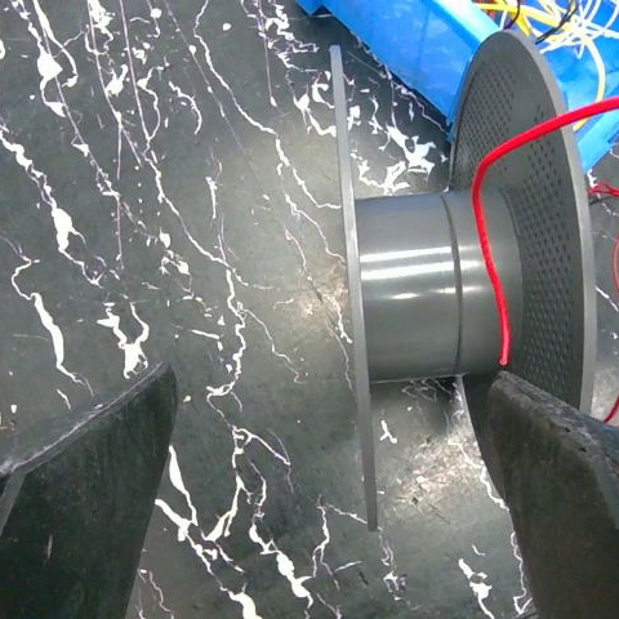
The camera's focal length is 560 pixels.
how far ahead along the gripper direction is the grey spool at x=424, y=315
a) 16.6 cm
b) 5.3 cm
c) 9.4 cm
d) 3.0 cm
b)
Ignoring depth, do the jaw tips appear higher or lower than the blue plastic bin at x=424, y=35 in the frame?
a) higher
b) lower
b)
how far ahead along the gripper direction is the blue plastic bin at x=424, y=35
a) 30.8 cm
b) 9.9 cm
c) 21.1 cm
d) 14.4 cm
c)
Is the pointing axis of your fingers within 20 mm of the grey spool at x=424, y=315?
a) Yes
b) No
b)
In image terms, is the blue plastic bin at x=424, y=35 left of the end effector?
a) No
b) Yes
a)
